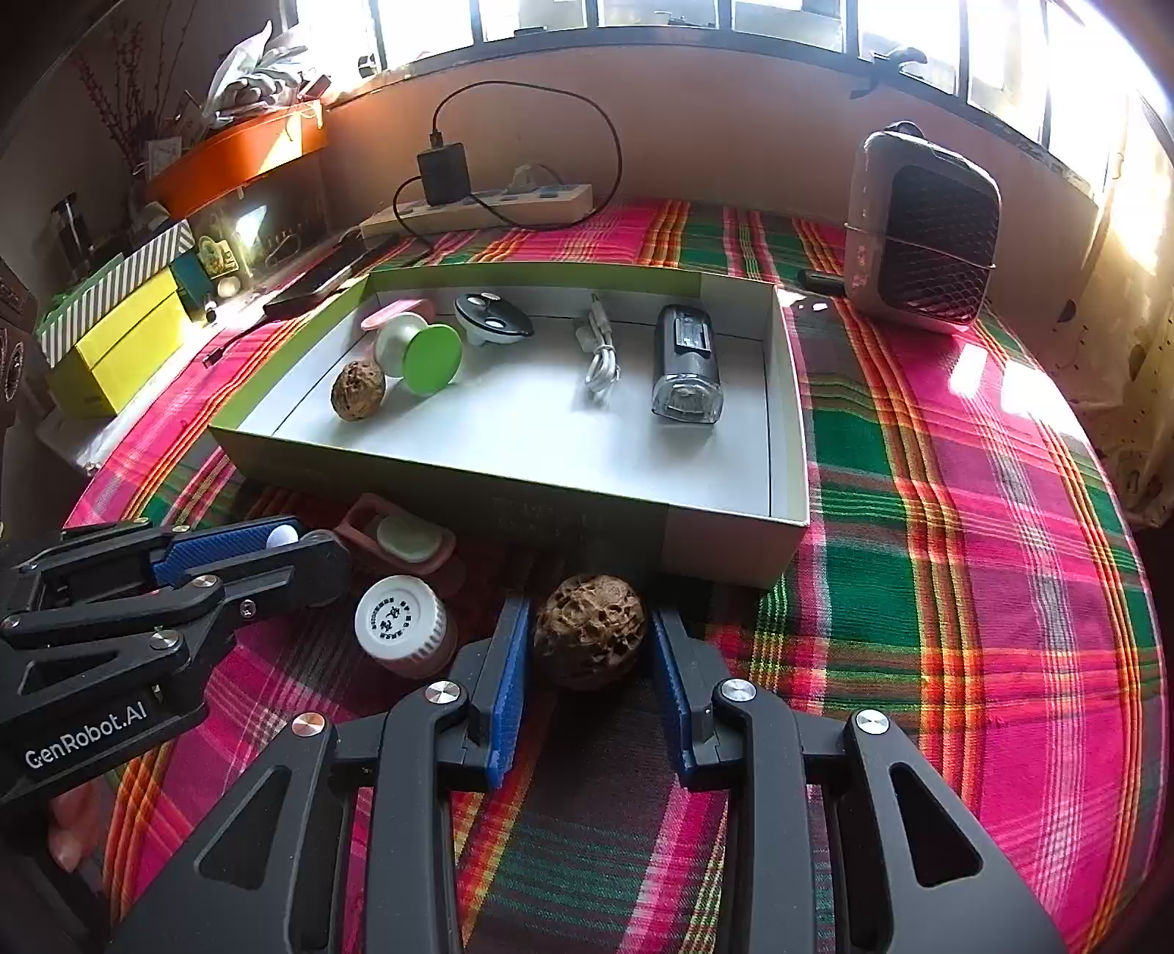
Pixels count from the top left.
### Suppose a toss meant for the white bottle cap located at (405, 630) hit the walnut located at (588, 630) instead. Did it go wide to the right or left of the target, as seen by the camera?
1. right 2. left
1. right

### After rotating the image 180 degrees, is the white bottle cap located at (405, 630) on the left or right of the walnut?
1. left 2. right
2. right

